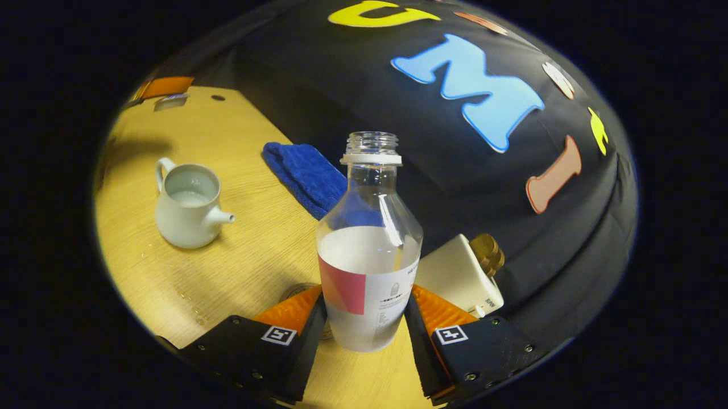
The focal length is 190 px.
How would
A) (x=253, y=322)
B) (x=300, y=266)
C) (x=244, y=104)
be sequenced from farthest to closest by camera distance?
(x=244, y=104) > (x=300, y=266) > (x=253, y=322)

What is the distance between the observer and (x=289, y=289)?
169mm

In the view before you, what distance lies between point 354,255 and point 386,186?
40mm

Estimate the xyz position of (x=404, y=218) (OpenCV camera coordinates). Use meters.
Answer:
(0.019, 0.005, 0.087)

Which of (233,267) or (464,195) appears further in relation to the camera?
(464,195)

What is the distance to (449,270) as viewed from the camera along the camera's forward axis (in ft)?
0.908

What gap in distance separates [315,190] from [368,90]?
28.4 cm

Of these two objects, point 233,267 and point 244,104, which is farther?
point 244,104

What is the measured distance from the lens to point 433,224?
1.394ft

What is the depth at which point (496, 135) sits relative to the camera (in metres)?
0.304

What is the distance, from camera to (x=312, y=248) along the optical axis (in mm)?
243

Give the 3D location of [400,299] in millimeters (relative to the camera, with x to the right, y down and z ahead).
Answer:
(19, 57, 87)

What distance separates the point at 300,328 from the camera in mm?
70

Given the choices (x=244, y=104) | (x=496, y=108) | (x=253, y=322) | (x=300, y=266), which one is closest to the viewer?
(x=253, y=322)

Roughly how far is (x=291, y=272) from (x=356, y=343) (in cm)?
12.4

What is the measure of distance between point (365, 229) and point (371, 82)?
0.410 m

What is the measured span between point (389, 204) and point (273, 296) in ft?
0.531

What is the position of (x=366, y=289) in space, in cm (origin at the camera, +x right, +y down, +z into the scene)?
(0.0, 4.2, 7.6)

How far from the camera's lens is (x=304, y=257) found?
0.724ft

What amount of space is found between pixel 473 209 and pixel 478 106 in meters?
0.287

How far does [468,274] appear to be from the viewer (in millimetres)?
228

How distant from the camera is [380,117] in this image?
34.6 cm

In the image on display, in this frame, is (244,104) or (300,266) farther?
(244,104)
